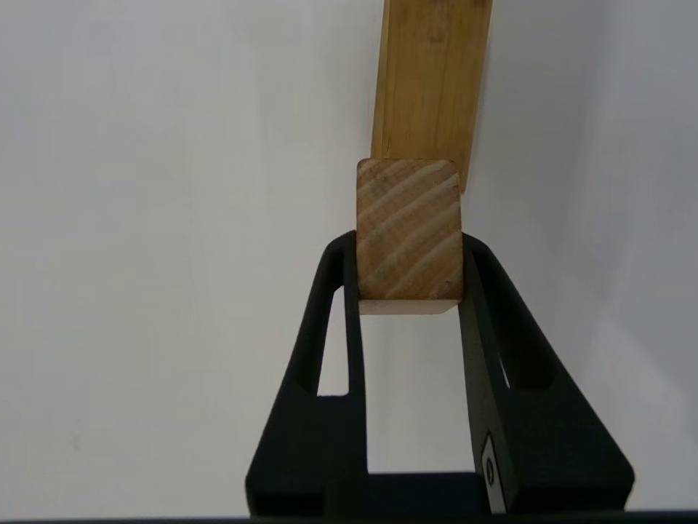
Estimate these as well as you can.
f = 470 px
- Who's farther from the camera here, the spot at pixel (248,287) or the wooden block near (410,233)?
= spot at pixel (248,287)
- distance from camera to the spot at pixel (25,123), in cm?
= 21.8
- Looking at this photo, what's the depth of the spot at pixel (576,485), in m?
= 0.062
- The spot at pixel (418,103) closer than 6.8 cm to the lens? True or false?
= false
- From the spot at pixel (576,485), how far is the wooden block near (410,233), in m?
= 0.065
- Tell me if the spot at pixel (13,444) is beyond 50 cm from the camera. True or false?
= false
